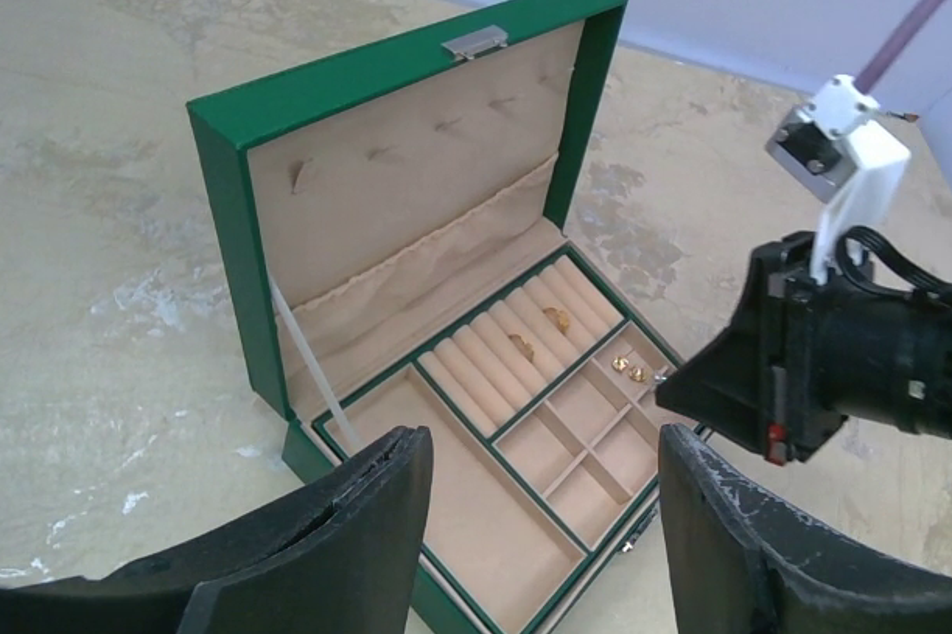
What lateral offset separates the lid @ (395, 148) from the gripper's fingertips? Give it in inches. Looks like 3 inches left.
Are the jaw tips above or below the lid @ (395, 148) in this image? The jaw tips appear below the lid @ (395, 148) in the image.
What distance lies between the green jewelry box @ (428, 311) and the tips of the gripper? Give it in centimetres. My estimate: 27 centimetres.
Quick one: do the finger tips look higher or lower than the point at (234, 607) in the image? The finger tips are higher in the image.
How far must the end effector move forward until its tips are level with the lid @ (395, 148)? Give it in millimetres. About 183 millimetres.
